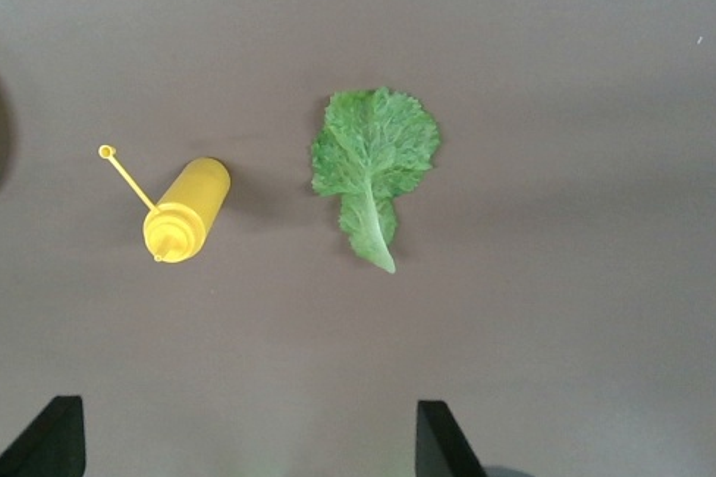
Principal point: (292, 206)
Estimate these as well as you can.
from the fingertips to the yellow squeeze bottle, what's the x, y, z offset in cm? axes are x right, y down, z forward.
(-6.8, -5.7, 26.3)
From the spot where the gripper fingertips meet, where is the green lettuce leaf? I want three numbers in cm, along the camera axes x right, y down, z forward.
(8.5, -9.8, 36.0)
